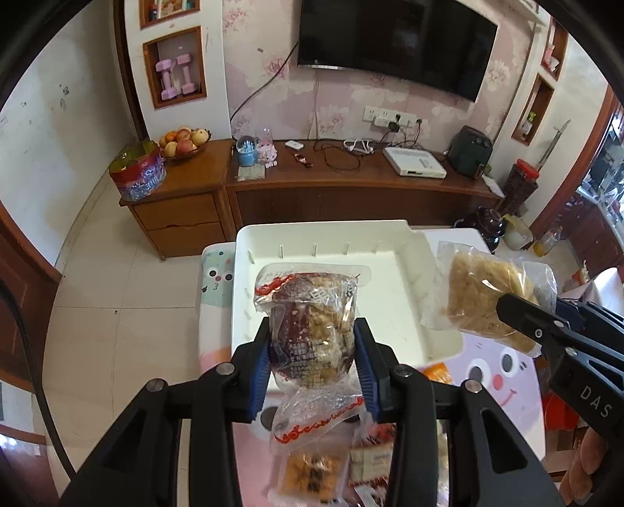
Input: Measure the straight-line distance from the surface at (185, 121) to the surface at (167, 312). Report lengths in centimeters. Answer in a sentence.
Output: As the crow flies, the surface at (185, 121) to the surface at (167, 312) is 96.2 centimeters.
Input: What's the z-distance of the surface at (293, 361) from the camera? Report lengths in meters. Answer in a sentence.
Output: The camera sees the surface at (293, 361) at a depth of 0.093 meters.
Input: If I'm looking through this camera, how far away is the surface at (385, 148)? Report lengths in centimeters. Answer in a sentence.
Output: Along the camera's viewing axis, the surface at (385, 148) is 120.5 centimeters out.
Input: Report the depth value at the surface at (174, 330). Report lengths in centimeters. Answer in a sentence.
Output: From the viewpoint of this photo, the surface at (174, 330) is 97.4 centimeters away.
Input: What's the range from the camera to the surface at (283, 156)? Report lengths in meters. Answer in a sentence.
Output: The camera sees the surface at (283, 156) at a depth of 1.140 meters.
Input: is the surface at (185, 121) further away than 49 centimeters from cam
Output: yes
